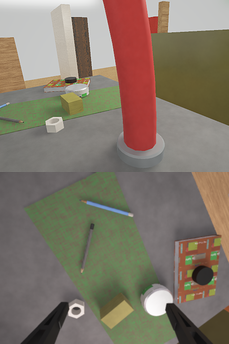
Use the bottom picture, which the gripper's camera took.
**Depth estimate for the pencil at (107, 208), please.
[A] 20.0 centimeters [B] 29.8 centimeters**
[B] 29.8 centimeters

**The nut at (76, 312) is how far from the can at (155, 299)?
[A] 102.3 centimeters [B] 60.3 centimeters [C] 21.0 centimeters [D] 35.6 centimeters**
[C] 21.0 centimeters

**What is the distance between the camera and the book at (189, 261)?
[A] 36.1 centimeters [B] 66.7 centimeters [C] 123.2 centimeters [D] 227.5 centimeters**
[A] 36.1 centimeters

**Out of the pen at (87, 247) and the cap at (202, 275), which is closer in?
[A] the pen [B] the cap**
[A] the pen

**What distance separates the block at (115, 310) from the camera?
[A] 33.4 centimeters [B] 10.7 centimeters [C] 6.0 centimeters [D] 18.9 centimeters**
[A] 33.4 centimeters

**how far apart the block at (115, 310) and the pen at (87, 247)
[A] 17.1 centimeters [B] 30.9 centimeters [C] 5.2 centimeters [D] 9.5 centimeters**
[A] 17.1 centimeters

